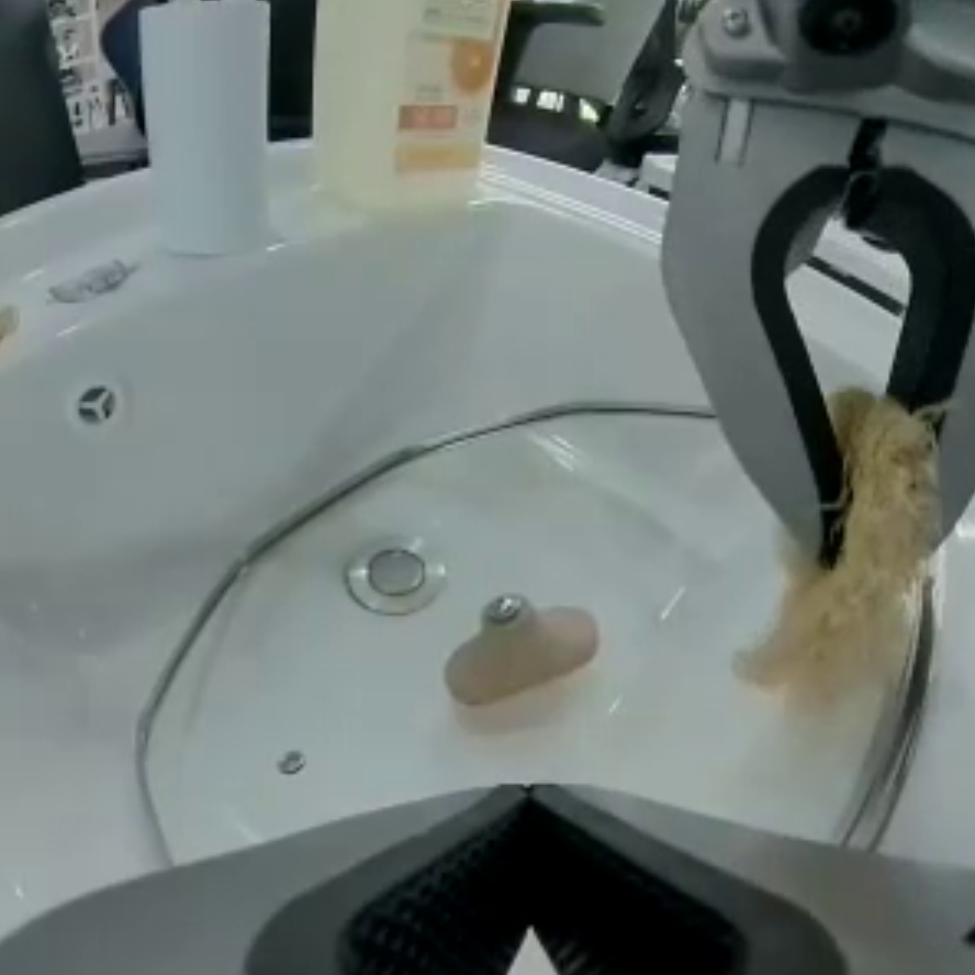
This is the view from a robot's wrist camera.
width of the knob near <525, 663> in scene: 49 mm
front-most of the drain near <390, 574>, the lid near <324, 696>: the lid
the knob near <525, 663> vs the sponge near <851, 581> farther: the knob
